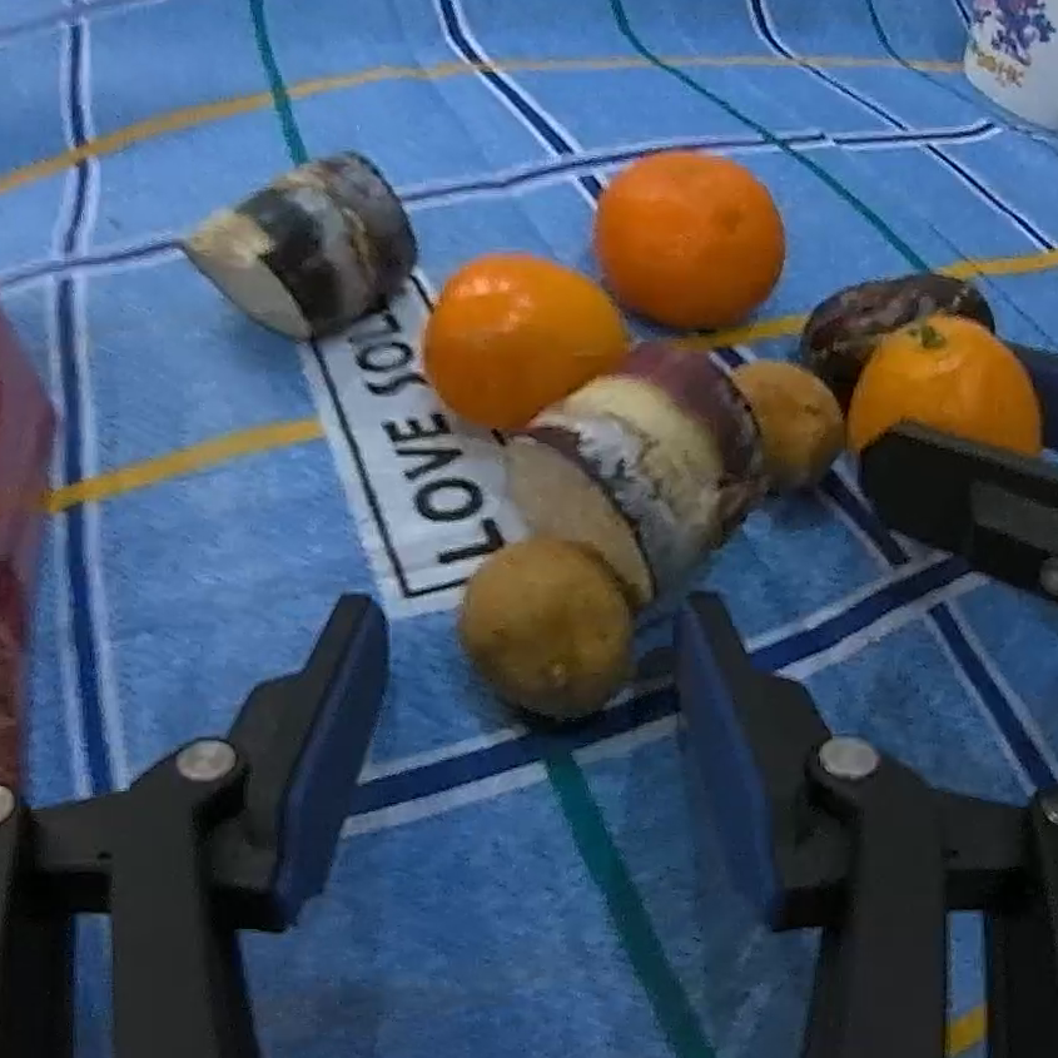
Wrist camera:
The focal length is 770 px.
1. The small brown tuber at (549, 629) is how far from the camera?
10.9 cm
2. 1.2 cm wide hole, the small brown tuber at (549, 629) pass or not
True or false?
false
